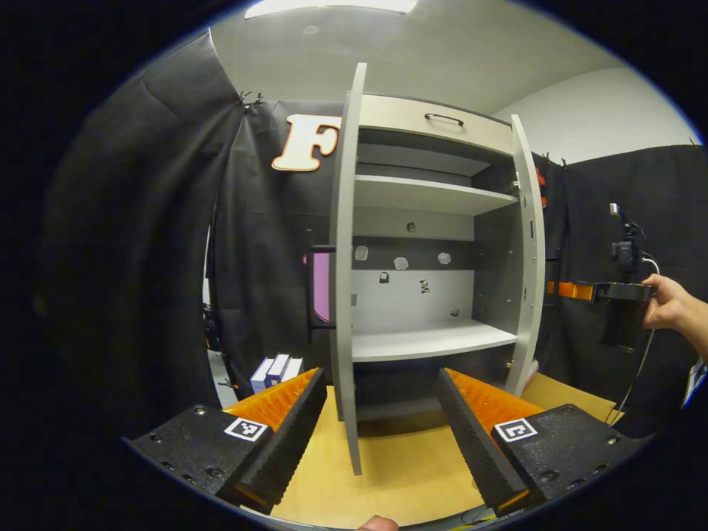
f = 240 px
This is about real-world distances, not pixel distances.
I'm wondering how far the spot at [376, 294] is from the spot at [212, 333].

620 mm

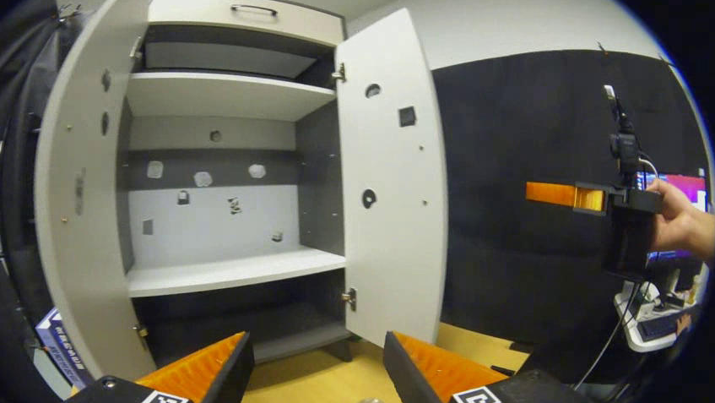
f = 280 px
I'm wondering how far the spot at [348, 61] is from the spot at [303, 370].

854 mm

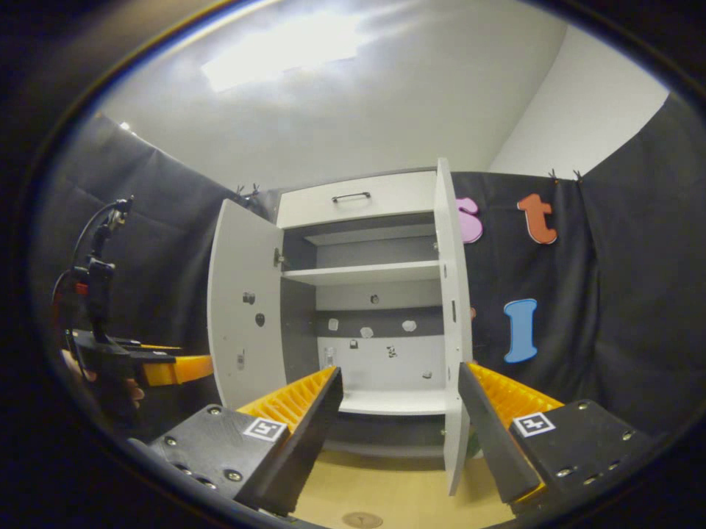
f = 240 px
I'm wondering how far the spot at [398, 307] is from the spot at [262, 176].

2273 mm

